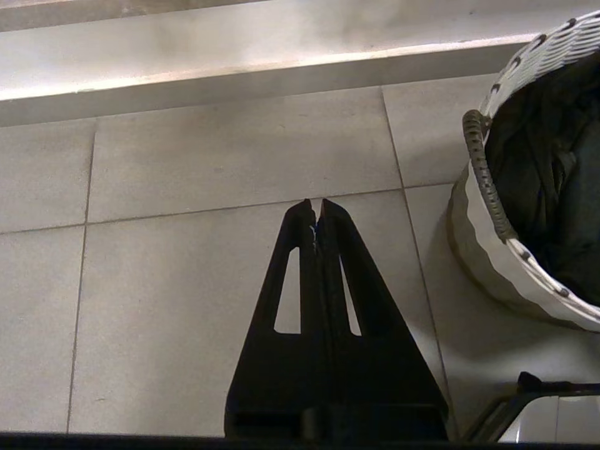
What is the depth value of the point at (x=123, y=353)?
The point at (x=123, y=353) lies at roughly 653 mm from the camera.
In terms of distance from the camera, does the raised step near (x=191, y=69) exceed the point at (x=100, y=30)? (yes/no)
yes
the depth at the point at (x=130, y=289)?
Relative to the camera, the point at (x=130, y=289) sits at a depth of 686 mm.
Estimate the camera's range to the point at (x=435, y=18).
Looking through the camera, the point at (x=435, y=18) is about 703 mm away.
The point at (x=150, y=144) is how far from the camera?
The point at (x=150, y=144) sits 777 mm from the camera.
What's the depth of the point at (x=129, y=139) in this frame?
The range from the camera to the point at (x=129, y=139) is 781 mm.
